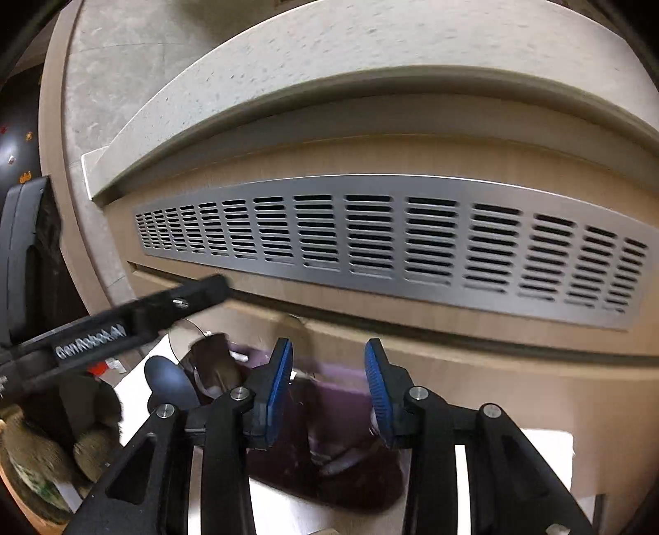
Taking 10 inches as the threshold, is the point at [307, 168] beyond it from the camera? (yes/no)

no

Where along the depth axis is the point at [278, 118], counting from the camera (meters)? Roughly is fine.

It's roughly 0.14 meters from the lens.

